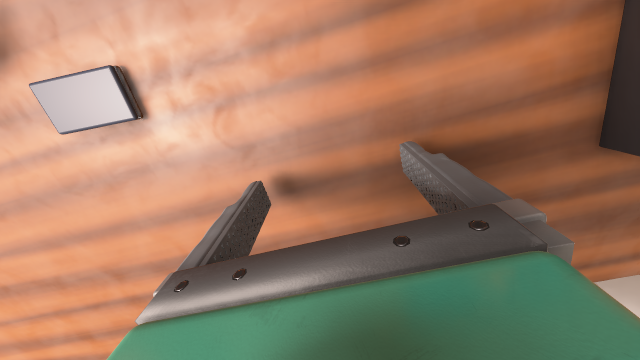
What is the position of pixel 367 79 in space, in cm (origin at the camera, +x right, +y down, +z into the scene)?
(3.6, -7.7, 17.6)

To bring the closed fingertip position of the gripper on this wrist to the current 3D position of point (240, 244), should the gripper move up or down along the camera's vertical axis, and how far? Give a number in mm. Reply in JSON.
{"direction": "down", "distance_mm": 40}

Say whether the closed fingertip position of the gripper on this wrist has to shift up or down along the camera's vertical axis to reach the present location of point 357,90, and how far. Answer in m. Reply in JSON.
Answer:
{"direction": "up", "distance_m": 0.066}

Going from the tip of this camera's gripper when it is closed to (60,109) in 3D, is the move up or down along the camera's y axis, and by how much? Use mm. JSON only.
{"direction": "up", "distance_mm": 52}

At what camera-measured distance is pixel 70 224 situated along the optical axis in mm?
236

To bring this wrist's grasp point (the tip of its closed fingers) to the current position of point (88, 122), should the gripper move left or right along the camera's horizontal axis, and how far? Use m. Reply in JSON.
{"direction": "left", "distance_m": 0.193}

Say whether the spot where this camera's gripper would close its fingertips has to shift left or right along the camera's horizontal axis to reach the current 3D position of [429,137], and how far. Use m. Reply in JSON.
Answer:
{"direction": "right", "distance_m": 0.082}

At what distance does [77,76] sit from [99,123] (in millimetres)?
34

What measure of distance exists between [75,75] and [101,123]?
3.5 cm

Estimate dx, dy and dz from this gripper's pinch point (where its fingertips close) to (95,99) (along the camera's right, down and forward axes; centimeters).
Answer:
(-18.0, -5.8, -0.9)

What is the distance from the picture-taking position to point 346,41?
16.7 centimetres

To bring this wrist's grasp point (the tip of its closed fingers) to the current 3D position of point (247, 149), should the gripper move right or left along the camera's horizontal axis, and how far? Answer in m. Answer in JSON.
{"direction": "left", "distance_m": 0.072}

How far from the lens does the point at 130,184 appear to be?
0.709 ft

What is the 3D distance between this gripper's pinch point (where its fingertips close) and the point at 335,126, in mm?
42

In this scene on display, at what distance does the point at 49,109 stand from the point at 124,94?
0.208 ft

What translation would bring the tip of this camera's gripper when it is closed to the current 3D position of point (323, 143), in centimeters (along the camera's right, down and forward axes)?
(-0.6, -2.8, 1.1)

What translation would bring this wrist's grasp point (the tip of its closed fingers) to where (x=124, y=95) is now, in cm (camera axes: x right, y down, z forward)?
(-15.7, -6.1, -1.0)

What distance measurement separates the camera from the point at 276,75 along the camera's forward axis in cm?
17.6

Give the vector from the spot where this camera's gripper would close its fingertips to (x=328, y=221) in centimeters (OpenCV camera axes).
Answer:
(-0.1, 4.4, 4.2)

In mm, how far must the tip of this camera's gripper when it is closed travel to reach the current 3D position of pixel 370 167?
41
